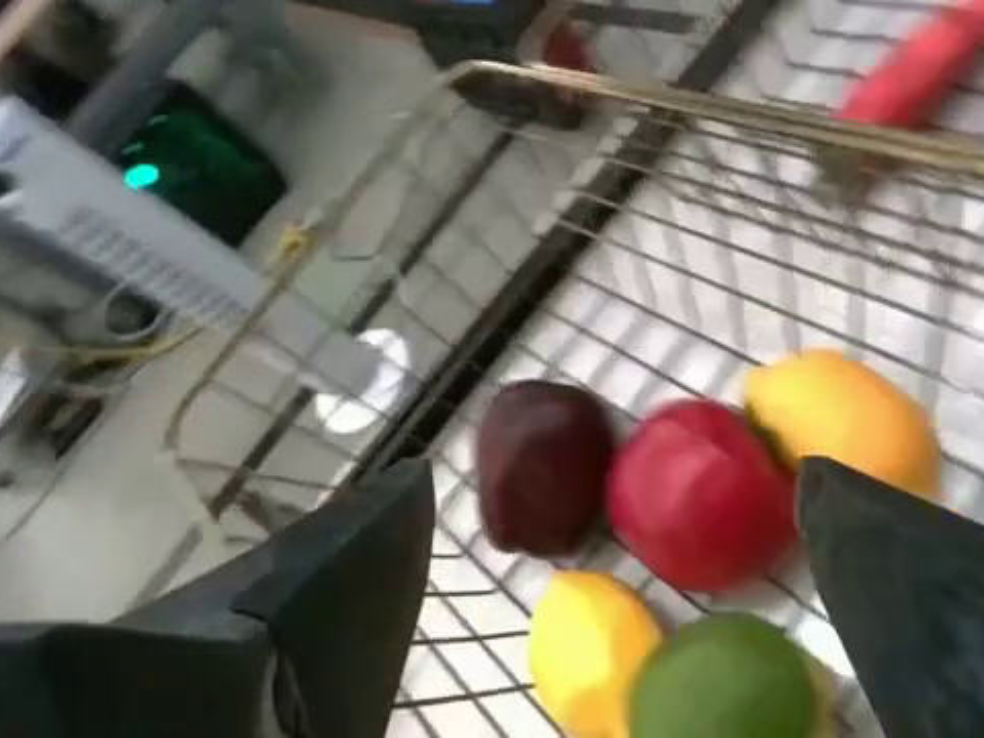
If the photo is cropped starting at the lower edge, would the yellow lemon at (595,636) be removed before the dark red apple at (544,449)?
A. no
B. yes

B. yes

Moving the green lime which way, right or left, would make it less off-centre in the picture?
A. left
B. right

A. left

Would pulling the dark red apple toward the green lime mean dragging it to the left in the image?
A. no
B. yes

A. no

